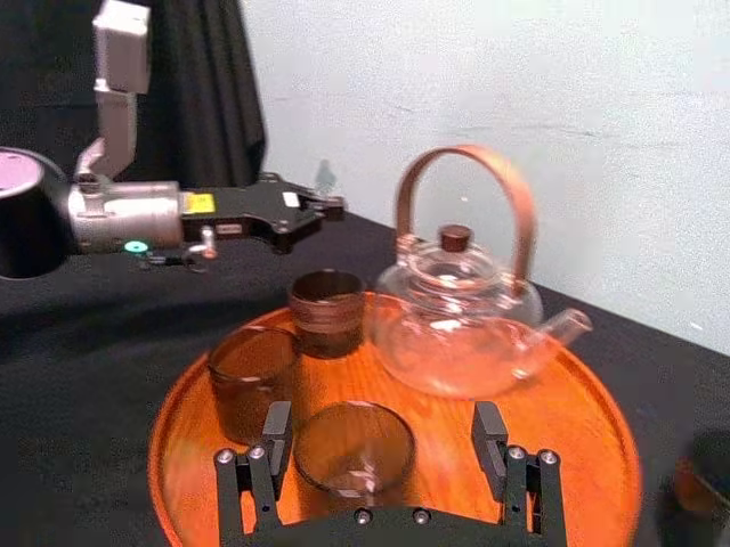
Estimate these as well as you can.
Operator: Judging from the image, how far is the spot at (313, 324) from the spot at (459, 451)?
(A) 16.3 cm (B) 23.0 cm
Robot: (A) 16.3 cm
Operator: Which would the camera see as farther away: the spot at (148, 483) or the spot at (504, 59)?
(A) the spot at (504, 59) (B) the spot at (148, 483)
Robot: (A) the spot at (504, 59)
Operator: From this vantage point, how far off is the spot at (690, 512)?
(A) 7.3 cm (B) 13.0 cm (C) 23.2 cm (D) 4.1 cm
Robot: (C) 23.2 cm
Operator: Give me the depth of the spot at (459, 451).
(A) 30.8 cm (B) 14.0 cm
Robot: (A) 30.8 cm
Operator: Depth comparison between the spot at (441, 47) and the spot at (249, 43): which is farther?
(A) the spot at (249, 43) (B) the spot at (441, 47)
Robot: (A) the spot at (249, 43)
